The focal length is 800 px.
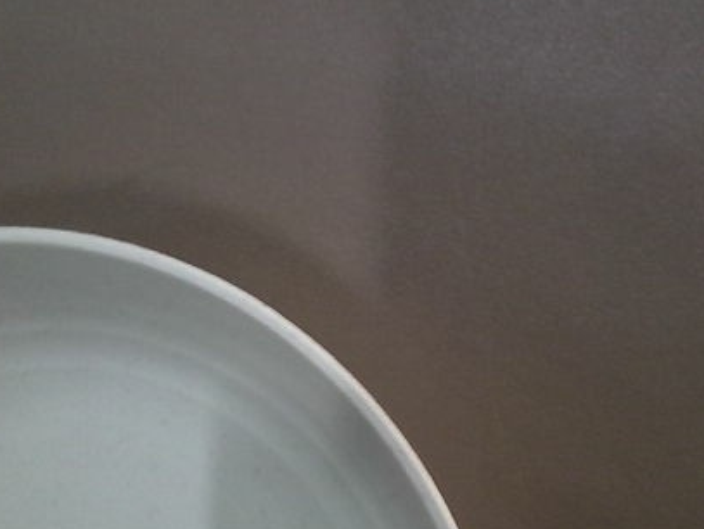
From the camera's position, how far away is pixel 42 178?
0.623 ft

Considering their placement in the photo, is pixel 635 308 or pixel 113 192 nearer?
pixel 635 308

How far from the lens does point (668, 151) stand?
0.16 m

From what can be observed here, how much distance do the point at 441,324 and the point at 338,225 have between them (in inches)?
1.23

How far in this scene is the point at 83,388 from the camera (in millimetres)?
175

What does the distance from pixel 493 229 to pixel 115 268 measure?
0.08 m

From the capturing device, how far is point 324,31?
0.18 metres

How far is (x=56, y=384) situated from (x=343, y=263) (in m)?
0.07

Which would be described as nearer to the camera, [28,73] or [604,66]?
[604,66]

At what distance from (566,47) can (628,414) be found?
7.8cm

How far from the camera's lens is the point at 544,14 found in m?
0.17

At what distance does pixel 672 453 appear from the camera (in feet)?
0.52

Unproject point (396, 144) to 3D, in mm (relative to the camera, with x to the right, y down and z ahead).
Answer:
(10, -26, 174)

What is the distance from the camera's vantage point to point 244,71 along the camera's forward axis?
0.597ft

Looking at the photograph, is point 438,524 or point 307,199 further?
point 307,199

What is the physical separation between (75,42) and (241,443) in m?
0.10

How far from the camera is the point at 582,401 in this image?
16.3 centimetres

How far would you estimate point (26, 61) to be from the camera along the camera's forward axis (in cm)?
19.2

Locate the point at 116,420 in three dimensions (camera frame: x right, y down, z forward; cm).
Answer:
(-5.0, 3.4, 17.4)

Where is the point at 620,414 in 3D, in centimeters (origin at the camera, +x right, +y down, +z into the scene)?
(5.6, 3.1, 16.1)

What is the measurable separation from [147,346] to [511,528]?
3.37 inches
